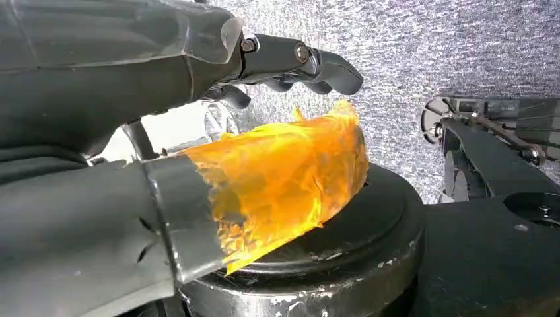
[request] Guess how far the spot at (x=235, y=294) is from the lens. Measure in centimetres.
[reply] 8.2 centimetres
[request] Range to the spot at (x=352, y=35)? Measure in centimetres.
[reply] 59.8 centimetres
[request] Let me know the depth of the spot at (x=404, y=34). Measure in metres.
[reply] 0.522 metres
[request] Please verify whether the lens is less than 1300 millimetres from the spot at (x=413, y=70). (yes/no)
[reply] yes
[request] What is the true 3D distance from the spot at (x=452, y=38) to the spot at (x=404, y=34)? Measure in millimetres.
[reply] 85 millimetres
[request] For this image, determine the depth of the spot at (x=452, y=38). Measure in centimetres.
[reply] 46.9 centimetres
